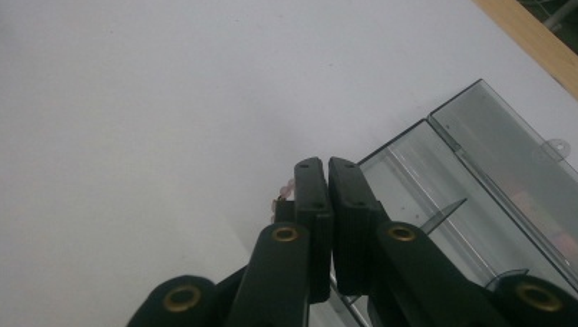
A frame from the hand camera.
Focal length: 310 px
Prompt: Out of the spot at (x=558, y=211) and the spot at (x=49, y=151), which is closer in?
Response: the spot at (x=49, y=151)

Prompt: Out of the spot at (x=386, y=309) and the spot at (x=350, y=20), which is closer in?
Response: the spot at (x=386, y=309)

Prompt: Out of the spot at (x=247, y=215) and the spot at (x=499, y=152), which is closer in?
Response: the spot at (x=247, y=215)

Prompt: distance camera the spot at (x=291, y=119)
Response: 247 millimetres

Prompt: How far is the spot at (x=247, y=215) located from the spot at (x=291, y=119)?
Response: 84 millimetres

